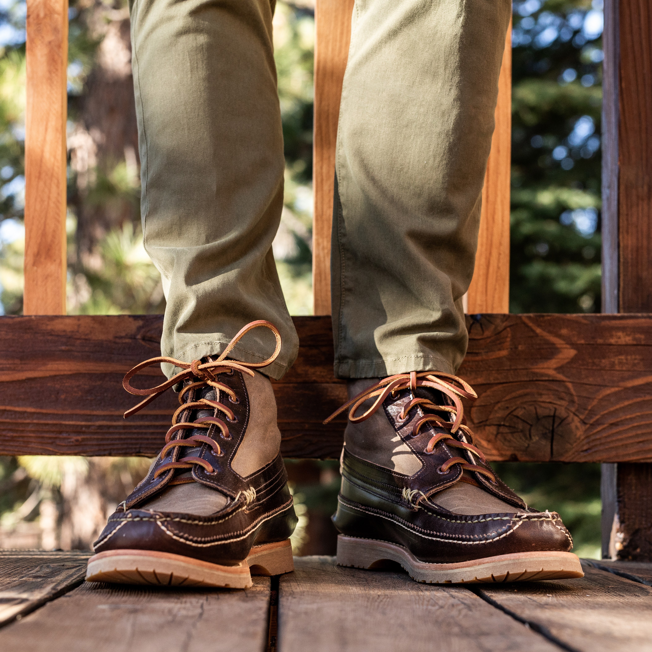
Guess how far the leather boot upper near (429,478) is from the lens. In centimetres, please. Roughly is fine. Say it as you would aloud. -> Ninety-four centimetres
